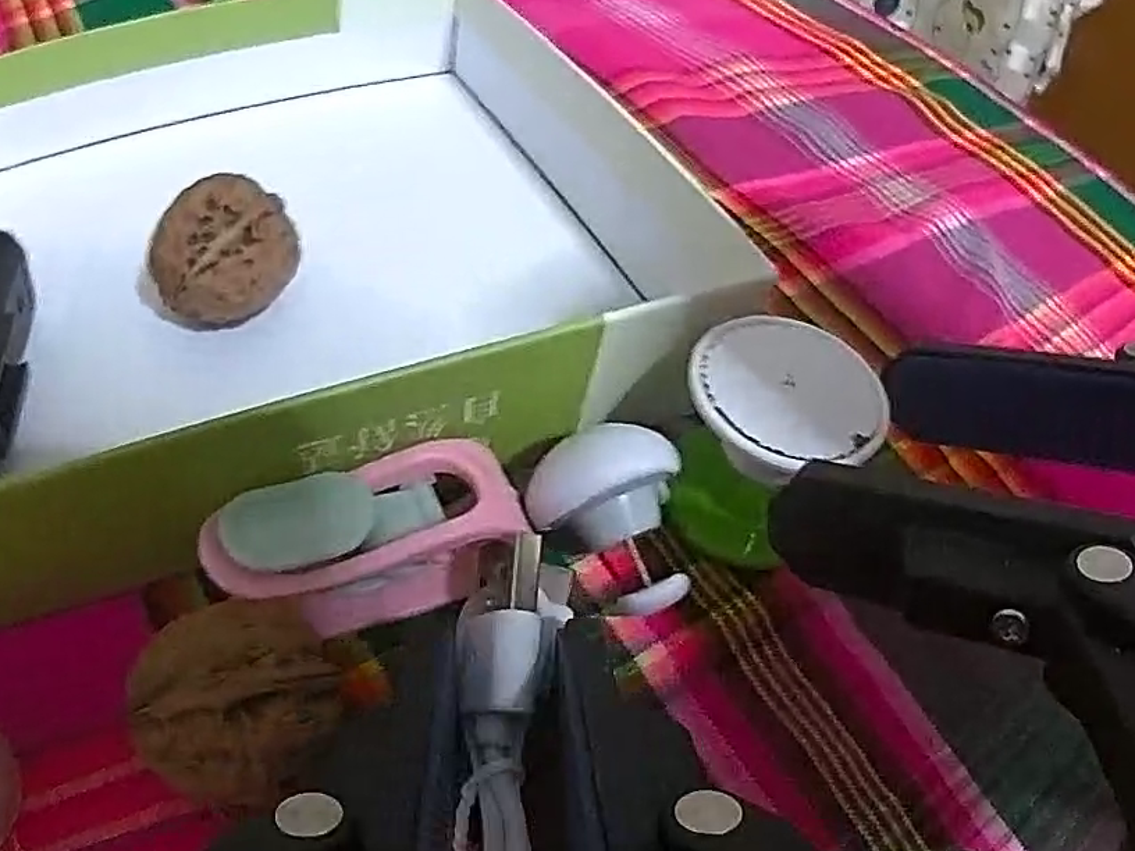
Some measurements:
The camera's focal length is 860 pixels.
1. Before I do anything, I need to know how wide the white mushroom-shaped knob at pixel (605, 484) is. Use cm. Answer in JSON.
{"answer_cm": 2.0}
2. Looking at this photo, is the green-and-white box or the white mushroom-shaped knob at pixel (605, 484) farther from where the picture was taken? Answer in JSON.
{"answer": "green-and-white box"}
